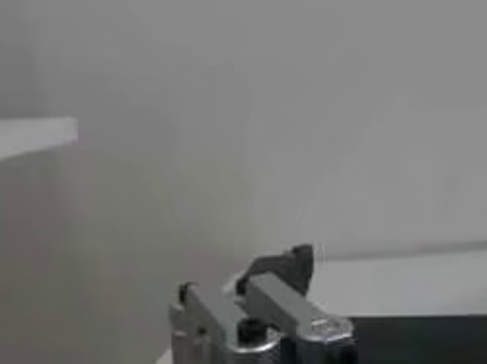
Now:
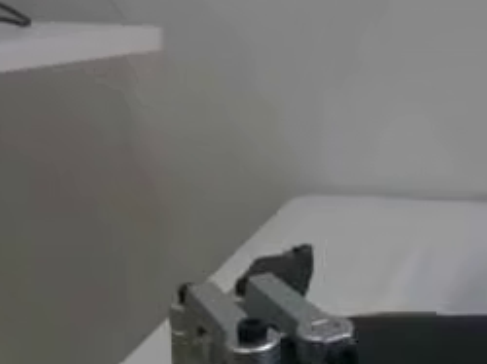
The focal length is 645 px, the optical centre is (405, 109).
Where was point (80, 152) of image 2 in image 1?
[4, 253]
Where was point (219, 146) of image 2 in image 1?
[152, 230]
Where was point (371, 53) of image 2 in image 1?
[299, 118]
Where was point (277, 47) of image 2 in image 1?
[203, 122]
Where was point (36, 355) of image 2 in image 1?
out of view
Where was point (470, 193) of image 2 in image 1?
[413, 247]
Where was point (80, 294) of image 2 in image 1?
out of view
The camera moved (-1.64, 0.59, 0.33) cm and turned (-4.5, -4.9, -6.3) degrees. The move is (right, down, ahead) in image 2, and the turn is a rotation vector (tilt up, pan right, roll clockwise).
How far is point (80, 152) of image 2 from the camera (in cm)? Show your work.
Same point in image 1: (4, 253)
Lens distortion: small
Without the rotation = (4, 253) rotated by (4.5, 4.9, 6.3) degrees = (71, 156)
Disparity in x = 71 - 80 = -9 px, too small to triangulate
Depth ≈ 83.3 cm
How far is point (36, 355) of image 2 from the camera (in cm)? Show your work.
Same point in image 1: out of view, so can't triangulate
Depth ≈ 91.6 cm
